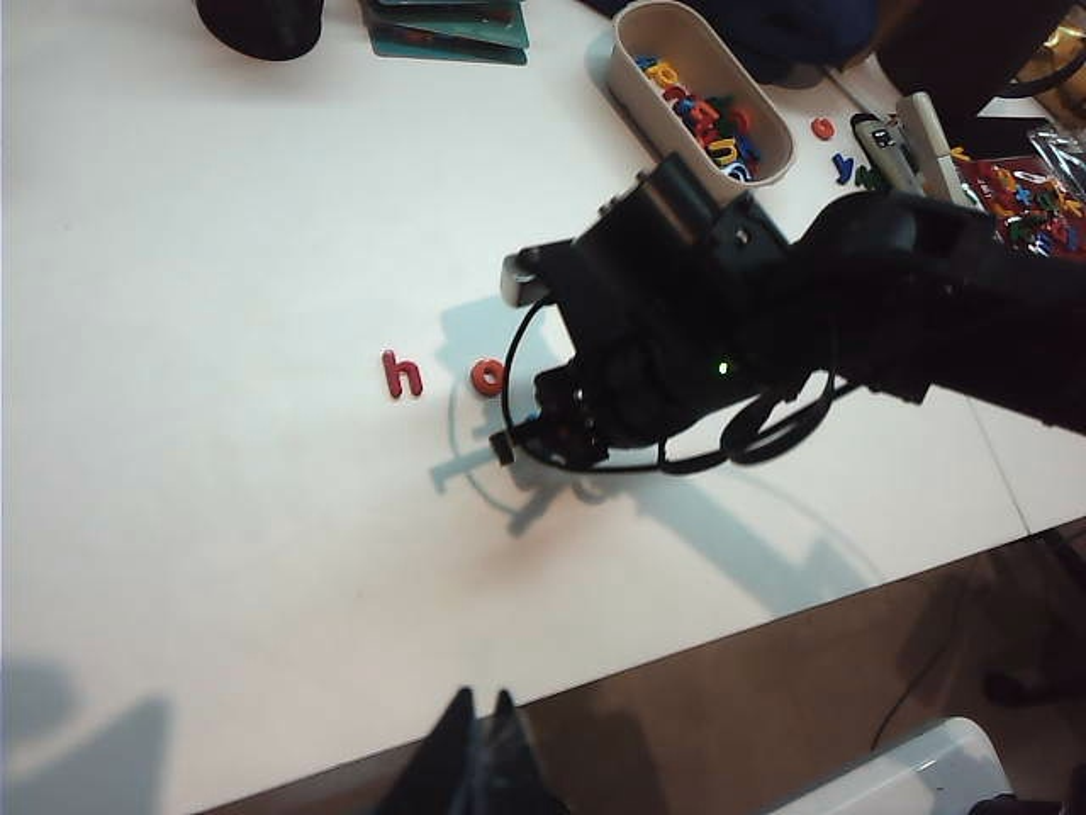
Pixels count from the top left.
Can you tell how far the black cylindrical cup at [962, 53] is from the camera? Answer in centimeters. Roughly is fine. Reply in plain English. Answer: From the lens, the black cylindrical cup at [962, 53] is about 79 centimeters away.
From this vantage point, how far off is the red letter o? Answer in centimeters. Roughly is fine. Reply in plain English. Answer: The picture puts the red letter o at a depth of 52 centimeters.
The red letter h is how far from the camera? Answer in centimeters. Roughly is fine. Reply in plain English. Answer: The range from the camera to the red letter h is 49 centimeters.
